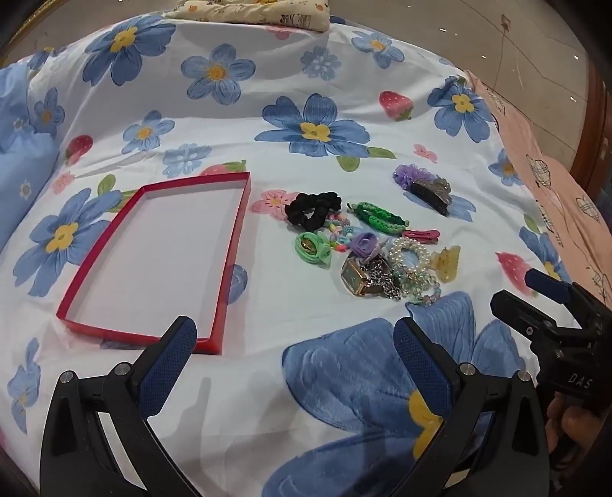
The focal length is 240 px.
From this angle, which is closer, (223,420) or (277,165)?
(223,420)

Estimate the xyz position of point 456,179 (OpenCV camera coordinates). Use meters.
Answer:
(0.418, -0.187, 0.487)

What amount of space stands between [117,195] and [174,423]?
0.42m

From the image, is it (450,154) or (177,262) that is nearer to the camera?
(177,262)

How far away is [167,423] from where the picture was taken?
106mm

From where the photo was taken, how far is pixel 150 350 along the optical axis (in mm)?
74

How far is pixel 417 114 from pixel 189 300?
75.5 centimetres

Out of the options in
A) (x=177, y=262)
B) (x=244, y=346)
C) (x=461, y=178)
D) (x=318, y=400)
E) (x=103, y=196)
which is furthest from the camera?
(x=461, y=178)

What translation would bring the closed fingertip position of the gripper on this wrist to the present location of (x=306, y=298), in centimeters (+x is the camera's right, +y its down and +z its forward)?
(1.1, 1.1, 9.4)

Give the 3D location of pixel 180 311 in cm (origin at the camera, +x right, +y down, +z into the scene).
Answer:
(-11.3, 5.9, 20.9)

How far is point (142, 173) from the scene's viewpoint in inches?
15.98

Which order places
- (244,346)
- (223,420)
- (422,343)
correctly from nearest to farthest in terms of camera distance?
(422,343), (223,420), (244,346)

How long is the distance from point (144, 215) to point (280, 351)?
317 millimetres

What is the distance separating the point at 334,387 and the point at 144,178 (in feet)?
1.61

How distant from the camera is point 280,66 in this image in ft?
1.53

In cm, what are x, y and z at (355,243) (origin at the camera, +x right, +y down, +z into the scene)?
(6.9, -1.0, 26.5)

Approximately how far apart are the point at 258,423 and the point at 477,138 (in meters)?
0.84

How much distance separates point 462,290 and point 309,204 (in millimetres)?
220

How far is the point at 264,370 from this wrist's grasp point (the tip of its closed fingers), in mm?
52

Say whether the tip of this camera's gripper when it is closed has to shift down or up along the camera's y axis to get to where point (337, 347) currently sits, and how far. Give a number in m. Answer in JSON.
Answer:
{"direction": "down", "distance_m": 0.033}

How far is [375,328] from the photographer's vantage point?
0.548 ft

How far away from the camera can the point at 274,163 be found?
1.367 feet

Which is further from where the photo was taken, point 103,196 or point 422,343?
point 103,196

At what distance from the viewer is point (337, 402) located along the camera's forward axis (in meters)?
0.14

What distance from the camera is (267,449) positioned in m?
0.11

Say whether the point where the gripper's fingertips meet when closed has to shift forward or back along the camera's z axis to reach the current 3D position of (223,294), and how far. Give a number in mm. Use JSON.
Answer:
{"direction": "forward", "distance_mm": 73}

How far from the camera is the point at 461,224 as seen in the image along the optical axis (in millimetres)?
325
